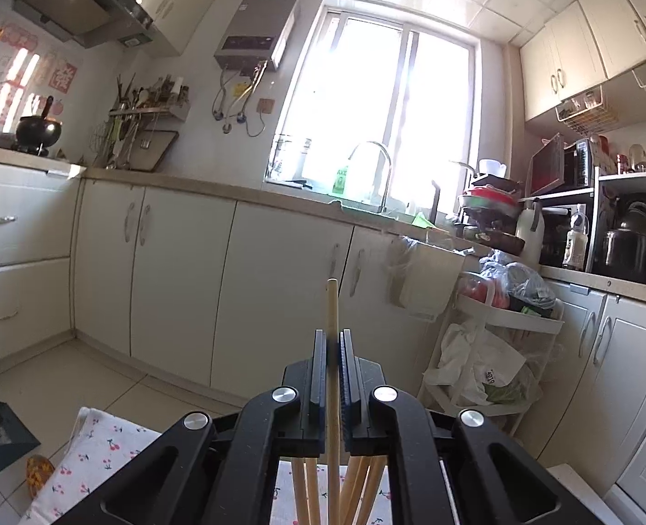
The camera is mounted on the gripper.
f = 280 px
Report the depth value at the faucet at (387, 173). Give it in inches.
Estimated at 52 inches.

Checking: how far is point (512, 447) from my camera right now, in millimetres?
Estimated at 50 millimetres.

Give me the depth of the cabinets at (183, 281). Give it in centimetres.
I'd estimate 87 centimetres.

